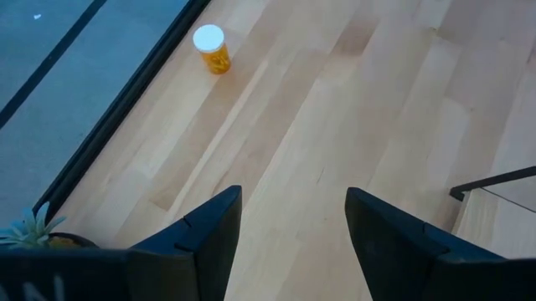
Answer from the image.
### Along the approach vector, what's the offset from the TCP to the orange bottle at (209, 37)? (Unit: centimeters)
32.9 cm.

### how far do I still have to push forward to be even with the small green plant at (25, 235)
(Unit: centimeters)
15.9 cm.

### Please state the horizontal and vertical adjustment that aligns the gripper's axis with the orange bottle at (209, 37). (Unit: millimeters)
Left 99 mm, up 80 mm.

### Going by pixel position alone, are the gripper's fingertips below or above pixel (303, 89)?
Below.

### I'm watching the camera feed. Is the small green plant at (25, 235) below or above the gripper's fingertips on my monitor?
Below.

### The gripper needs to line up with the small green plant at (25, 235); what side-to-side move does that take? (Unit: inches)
Left 11.5 in.

